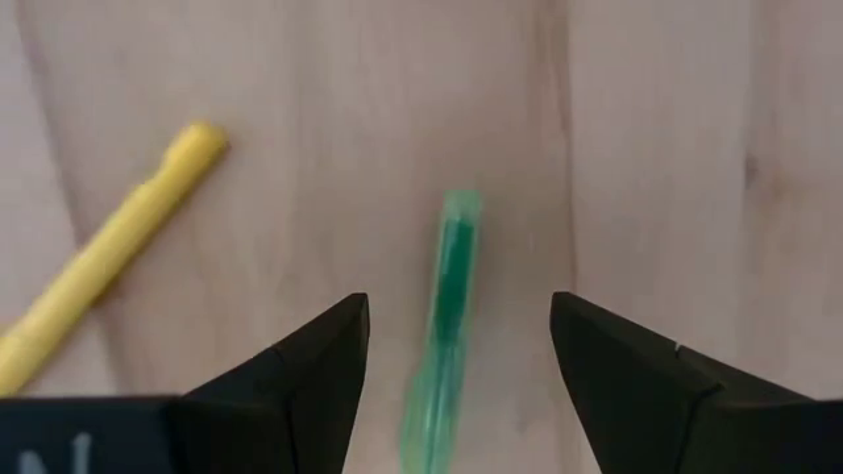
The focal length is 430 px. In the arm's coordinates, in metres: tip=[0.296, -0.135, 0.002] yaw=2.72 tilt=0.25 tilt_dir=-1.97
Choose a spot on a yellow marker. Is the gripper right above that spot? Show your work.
Yellow marker: at (30, 341)
Going straight down, the gripper lands at: (462, 307)
Offset right in the picture ≈ -0.116 m
Offset up in the picture ≈ -0.008 m
Picture right, in the arm's axes = (cos(yaw), sin(yaw)) = (cos(2.72), sin(2.72)) = (-0.912, 0.409)
Picture up, in the arm's axes = (-sin(yaw), cos(yaw)) = (-0.409, -0.912)
Move = offset right × picture right + offset up × picture up = -0.116 × (-0.912, 0.409) + (-0.008) × (-0.409, -0.912) = (0.109, -0.040) m
New position = tip + move = (0.296, -0.135) + (0.109, -0.040) = (0.405, -0.175) m
Length of the move = √(0.109² + (-0.040)²) = 0.116 m
Lined up (within 0.02 m)? 0.116 ≥ 0.02, so no
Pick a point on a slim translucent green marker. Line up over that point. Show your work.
Slim translucent green marker: at (431, 414)
Going straight down, the gripper lands at: (462, 307)
Offset right in the picture ≈ -0.008 m
Offset up in the picture ≈ -0.033 m
Picture right, in the arm's axes = (cos(yaw), sin(yaw)) = (cos(2.72), sin(2.72)) = (-0.912, 0.409)
Picture up, in the arm's axes = (-sin(yaw), cos(yaw)) = (-0.409, -0.912)
Move = offset right × picture right + offset up × picture up = -0.008 × (-0.912, 0.409) + (-0.033) × (-0.409, -0.912) = (0.021, 0.027) m
New position = tip + move = (0.296, -0.135) + (0.021, 0.027) = (0.317, -0.108) m
Length of the move = √(0.021² + 0.027²) = 0.034 m
Already lined up (within 0.02 m)? 0.034 ≥ 0.02, so no
